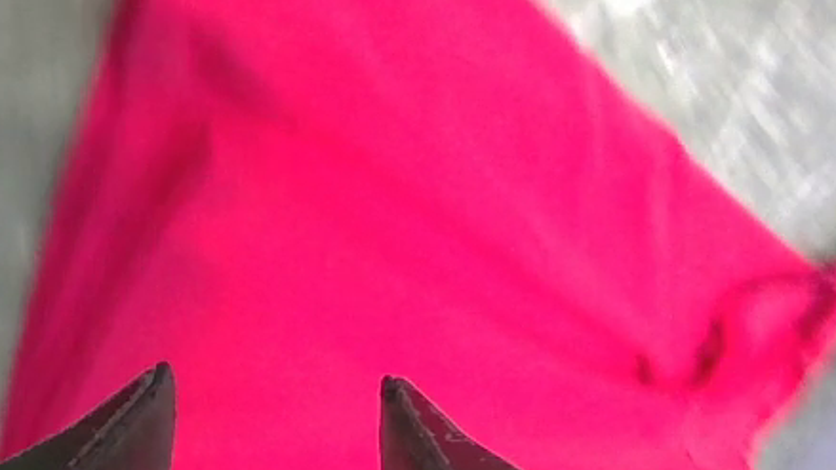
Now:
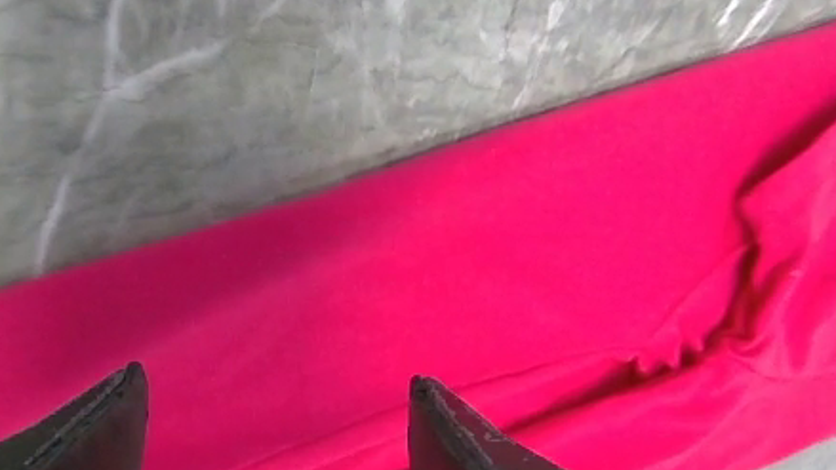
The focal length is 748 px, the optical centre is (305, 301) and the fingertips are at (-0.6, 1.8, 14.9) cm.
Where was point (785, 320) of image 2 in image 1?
[712, 388]
